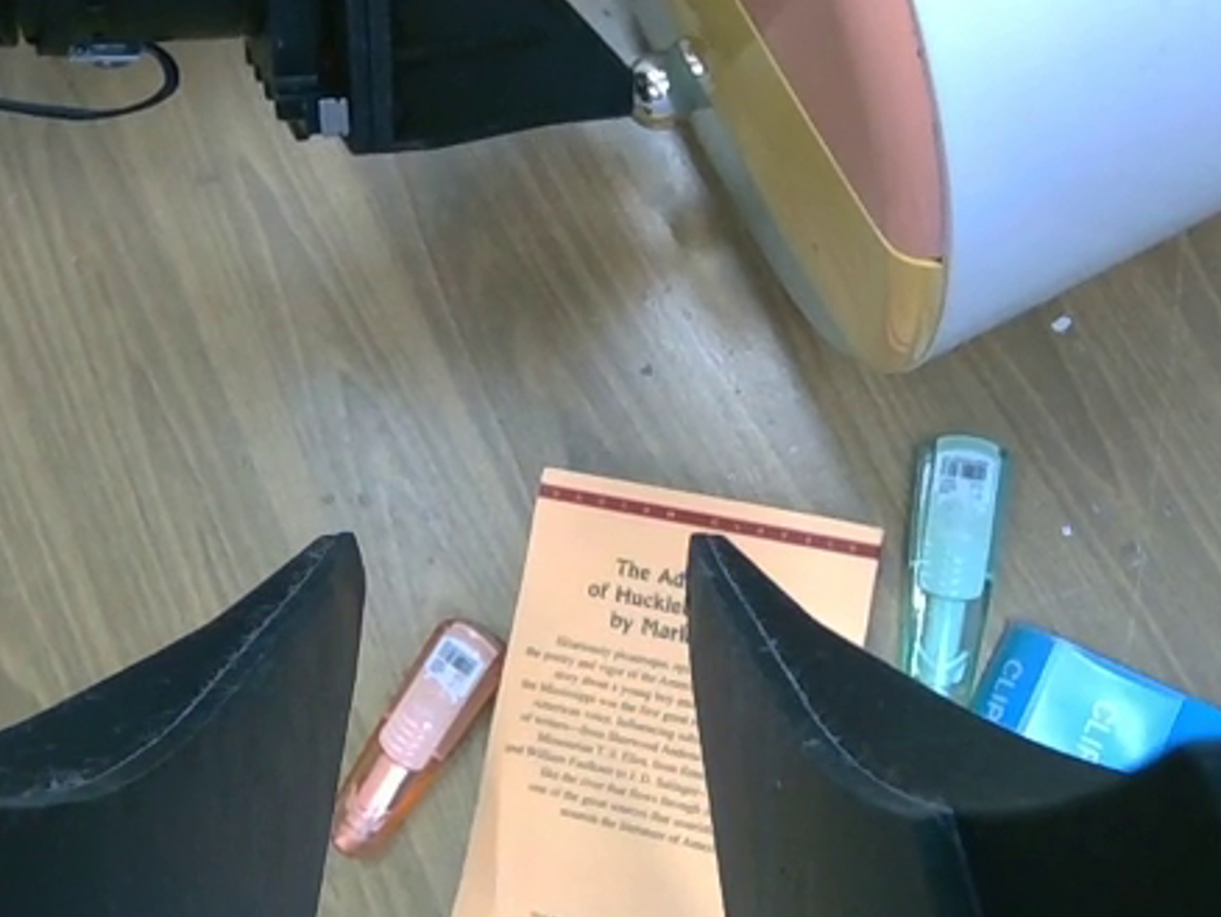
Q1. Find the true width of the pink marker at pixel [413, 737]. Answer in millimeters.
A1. 25 millimeters wide.

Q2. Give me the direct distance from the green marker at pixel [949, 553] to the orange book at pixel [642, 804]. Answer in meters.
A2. approx 0.119 meters

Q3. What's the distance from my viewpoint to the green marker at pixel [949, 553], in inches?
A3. The camera is 12.9 inches from the green marker at pixel [949, 553].

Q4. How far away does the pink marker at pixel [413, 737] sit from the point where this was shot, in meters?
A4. About 0.355 meters.

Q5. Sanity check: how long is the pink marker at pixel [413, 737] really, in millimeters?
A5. It comes to about 87 millimeters.

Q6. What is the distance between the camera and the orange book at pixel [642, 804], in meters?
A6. It's 0.327 meters away.

